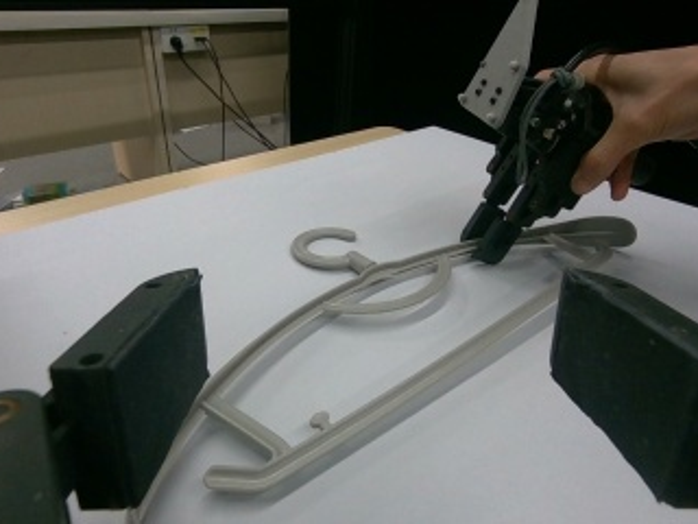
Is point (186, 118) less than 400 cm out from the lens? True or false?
True
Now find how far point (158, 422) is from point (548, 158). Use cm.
About 31.4 cm
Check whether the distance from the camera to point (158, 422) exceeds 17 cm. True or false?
False
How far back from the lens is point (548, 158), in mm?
About 324 mm
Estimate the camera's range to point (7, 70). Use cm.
About 132.5 cm
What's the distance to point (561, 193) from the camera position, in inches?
About 12.9 in
